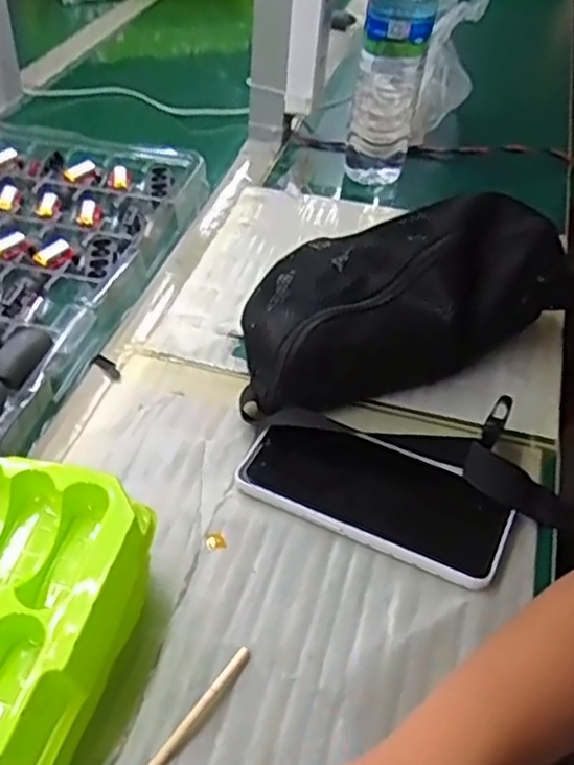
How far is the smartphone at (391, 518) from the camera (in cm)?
44.9
